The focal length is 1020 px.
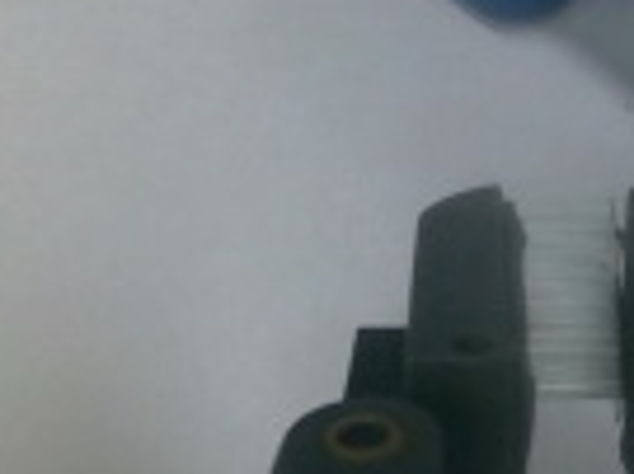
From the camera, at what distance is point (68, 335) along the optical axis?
0.164 meters

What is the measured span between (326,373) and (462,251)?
0.226ft

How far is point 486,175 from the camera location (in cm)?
16.0

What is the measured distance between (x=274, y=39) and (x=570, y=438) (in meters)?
0.084

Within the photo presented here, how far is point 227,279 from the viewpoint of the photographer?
16.3cm

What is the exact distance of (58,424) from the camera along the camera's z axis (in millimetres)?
159

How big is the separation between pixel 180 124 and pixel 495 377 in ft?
0.367

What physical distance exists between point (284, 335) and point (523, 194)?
43 mm

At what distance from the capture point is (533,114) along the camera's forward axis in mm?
163

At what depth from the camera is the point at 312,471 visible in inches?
2.63

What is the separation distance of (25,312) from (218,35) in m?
0.056

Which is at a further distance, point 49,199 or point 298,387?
point 49,199

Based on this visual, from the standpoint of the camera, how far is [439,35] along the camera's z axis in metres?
0.172

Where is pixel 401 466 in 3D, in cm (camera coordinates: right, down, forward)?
(0.6, 1.5, 6.6)

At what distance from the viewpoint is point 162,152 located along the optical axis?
0.174 meters

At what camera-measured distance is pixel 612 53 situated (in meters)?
0.164

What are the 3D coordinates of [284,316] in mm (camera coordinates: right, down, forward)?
(-4, 12, 158)

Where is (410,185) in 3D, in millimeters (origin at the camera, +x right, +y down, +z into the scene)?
(15, -8, 162)

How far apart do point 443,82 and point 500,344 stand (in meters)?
0.100
